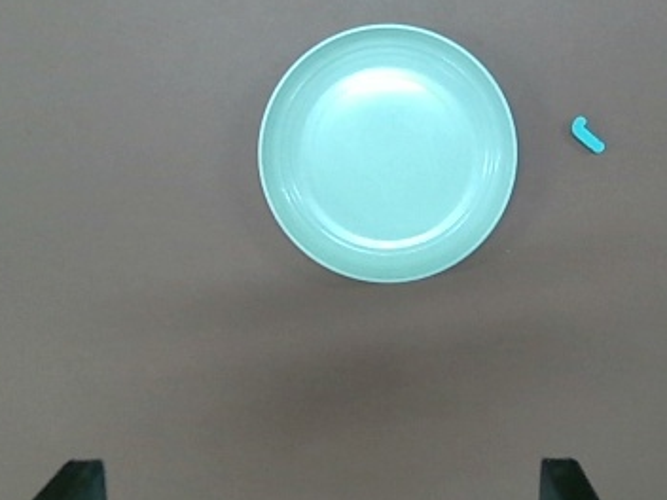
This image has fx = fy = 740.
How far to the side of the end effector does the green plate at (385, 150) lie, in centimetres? right 2.1
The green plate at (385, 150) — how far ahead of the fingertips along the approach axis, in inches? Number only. 16.7
